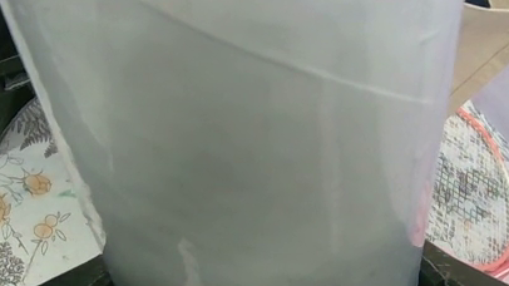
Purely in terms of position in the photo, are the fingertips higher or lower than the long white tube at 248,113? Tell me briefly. In the photo, the fingertips appear lower than the long white tube at 248,113.
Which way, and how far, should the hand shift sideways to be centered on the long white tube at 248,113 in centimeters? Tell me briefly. Around 0.2 centimetres left.
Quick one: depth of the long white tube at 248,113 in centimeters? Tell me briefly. Depth: 6.1 centimetres.
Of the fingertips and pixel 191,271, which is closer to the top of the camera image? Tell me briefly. The fingertips are nearer the top of the camera image than pixel 191,271.
